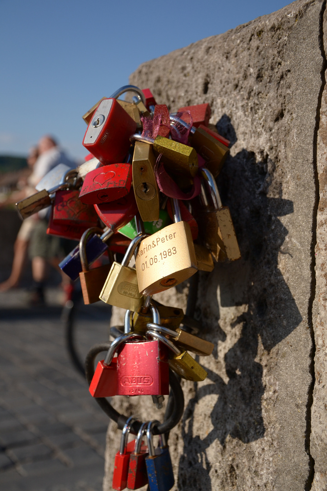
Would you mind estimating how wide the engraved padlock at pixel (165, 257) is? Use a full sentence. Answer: Side to side, the width of the engraved padlock at pixel (165, 257) is about 5 cm.
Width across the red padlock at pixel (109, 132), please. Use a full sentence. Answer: The physical width of the red padlock at pixel (109, 132) comes out to 5 cm.
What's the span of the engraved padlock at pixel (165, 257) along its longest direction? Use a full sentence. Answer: At its longest, the engraved padlock at pixel (165, 257) measures roughly 7 cm.
